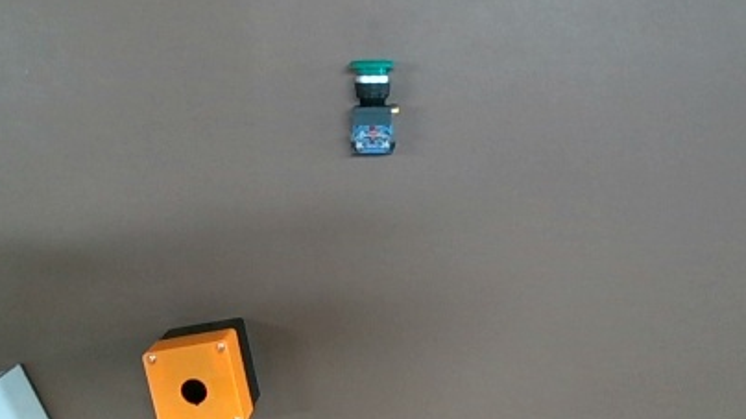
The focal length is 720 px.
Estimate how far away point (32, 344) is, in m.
0.650
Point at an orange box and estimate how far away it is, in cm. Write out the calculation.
Position in the image: (202, 383)
Opposite edges: (150, 391), (253, 370)
Size in pixels = √((253 - 150)² + (391 - 370)²) = 105 px
Physical size ≈ 8.6 cm
Distance = focal length × physical size / size in pixels = 720 × 8.6 / 105 = 59.0 cm
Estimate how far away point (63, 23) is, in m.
0.612
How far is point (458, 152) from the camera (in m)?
0.620
